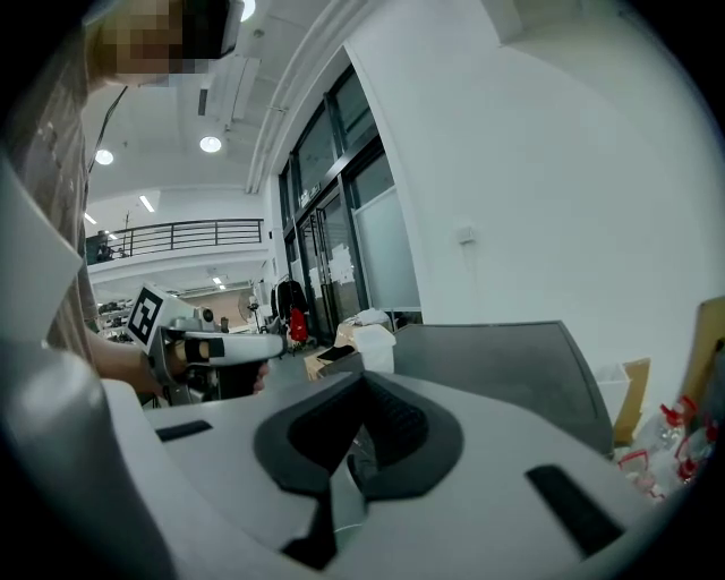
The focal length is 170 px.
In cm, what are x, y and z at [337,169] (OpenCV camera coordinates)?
(-32.8, -157.6, 201.4)

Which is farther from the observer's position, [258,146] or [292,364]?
[258,146]

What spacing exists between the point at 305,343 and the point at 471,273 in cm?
305.3

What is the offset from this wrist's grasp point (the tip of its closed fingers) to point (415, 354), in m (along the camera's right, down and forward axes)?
(0.157, 0.136, 0.343)

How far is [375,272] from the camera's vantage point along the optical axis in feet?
6.266

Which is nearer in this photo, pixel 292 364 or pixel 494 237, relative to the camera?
pixel 494 237

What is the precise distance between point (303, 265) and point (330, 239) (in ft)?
3.539

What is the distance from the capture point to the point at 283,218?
13.301ft

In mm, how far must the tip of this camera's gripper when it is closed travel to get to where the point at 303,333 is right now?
3171

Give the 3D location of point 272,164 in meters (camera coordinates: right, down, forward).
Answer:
(-2.353, -3.231, 3.648)

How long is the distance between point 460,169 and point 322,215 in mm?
2230

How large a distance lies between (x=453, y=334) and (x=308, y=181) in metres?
3.563

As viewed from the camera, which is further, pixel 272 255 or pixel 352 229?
pixel 272 255

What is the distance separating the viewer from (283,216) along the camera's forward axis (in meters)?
4.050

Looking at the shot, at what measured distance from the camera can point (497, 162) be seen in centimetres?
62.0

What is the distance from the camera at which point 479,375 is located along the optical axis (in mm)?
270

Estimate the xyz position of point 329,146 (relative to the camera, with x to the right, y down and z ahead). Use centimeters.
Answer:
(-52.5, -227.2, 228.4)

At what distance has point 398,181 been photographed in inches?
43.32

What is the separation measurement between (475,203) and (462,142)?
38.3cm

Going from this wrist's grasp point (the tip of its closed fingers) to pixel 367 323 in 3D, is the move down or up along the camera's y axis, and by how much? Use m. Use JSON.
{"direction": "down", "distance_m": 0.281}

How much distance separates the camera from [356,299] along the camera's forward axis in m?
2.198

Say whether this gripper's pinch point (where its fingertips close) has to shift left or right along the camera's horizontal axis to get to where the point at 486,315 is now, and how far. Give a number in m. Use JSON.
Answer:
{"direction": "right", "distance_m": 0.708}

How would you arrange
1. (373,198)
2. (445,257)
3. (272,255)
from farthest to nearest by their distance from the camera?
1. (272,255)
2. (373,198)
3. (445,257)

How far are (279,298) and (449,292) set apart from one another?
2947 millimetres

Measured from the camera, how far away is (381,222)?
5.712 ft

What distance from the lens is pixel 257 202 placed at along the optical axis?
185.66 inches

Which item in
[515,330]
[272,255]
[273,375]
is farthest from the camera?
[272,255]
